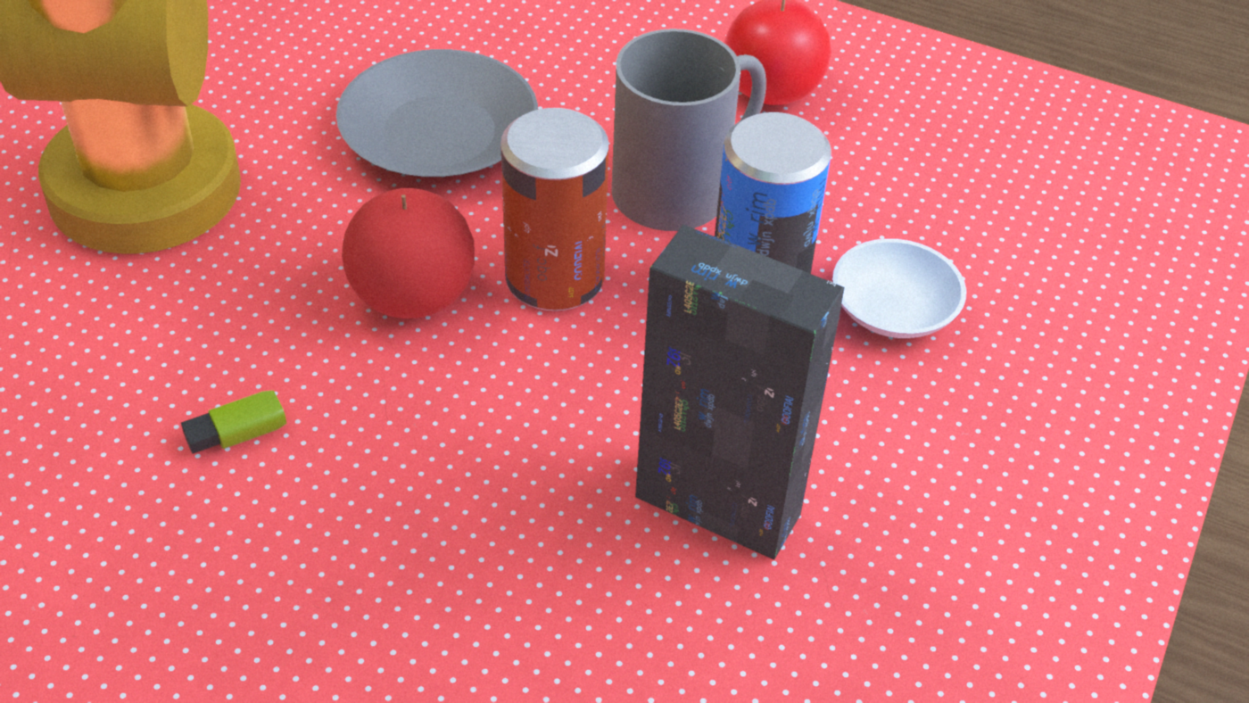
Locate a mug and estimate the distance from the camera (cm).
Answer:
[675, 136], 102.3 cm

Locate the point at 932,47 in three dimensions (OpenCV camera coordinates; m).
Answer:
(0.243, -0.239, 1.238)

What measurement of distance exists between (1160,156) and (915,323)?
0.272 m

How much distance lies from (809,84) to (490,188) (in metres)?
0.247

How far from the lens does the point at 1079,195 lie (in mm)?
1124

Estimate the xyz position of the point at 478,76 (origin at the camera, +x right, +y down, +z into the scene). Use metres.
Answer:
(-0.109, -0.205, 1.171)

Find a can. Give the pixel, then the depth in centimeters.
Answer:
(554, 208), 95.8 centimeters

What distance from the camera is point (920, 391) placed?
3.258 ft

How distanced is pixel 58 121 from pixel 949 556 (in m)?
0.704

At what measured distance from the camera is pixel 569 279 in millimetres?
1006

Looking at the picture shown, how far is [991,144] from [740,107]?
0.613ft

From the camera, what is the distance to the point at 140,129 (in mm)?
1011

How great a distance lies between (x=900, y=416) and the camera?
979 mm

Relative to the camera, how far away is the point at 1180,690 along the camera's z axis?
167.3cm

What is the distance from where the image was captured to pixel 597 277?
1.024m

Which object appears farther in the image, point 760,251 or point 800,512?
point 760,251

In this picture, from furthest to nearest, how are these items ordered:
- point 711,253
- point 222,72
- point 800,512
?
point 222,72 > point 800,512 > point 711,253

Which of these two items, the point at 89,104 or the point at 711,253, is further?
the point at 89,104

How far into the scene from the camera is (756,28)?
3.721 ft
